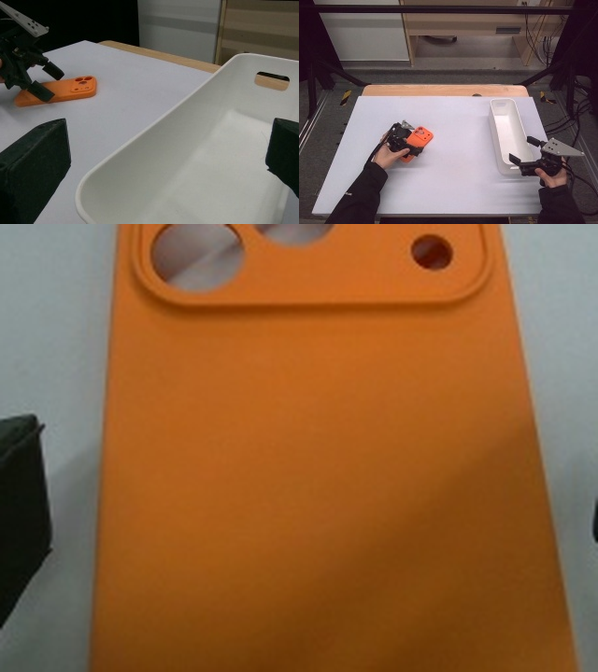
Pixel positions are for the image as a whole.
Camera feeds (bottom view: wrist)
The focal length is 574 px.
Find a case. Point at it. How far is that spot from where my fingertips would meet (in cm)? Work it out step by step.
Where the fingertips would meet: at (309, 438), depth ≈ 11.4 cm
Case: at (322, 467), depth ≈ 9.6 cm
Forward = object depth − fingertip depth = 9.6 − 11.4 = -1.8 cm
Right of the fingertips ≈ 0.1 cm
Down from the fingertips ≈ 0.4 cm
Straight-line distance = √(forward² + right² + down²) = √((-1.8)² + 0.1² + 0.4²) = 1.8 cm
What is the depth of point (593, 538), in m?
0.104
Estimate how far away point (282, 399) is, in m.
0.100
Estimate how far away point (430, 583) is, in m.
0.087
